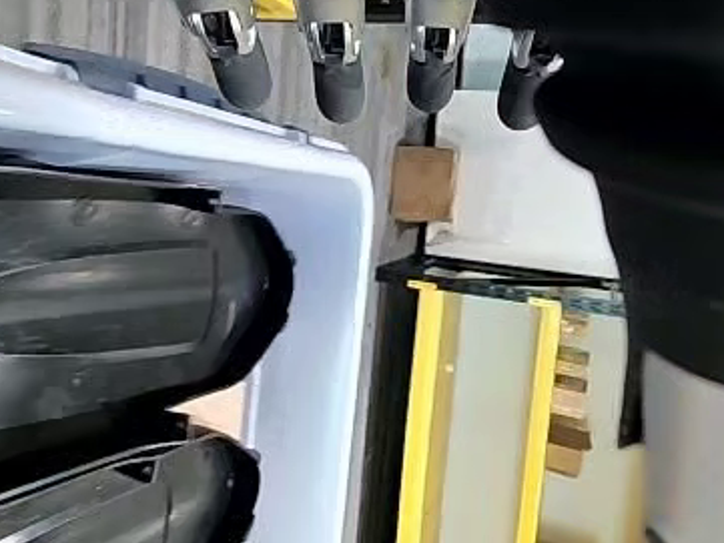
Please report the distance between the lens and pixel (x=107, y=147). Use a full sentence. Measured from the camera, pixel (x=107, y=147) is 223 mm away.
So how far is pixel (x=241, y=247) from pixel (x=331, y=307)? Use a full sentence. Pixel (x=241, y=247) and pixel (x=331, y=307) are 93 mm apart.
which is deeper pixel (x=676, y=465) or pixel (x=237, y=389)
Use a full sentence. Of pixel (x=676, y=465) and pixel (x=237, y=389), the camera is farther from pixel (x=237, y=389).
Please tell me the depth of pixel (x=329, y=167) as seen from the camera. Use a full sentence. Pixel (x=329, y=167) has a depth from the camera of 401 mm.
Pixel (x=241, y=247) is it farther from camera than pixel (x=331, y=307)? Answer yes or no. No
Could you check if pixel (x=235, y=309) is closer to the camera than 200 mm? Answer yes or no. No
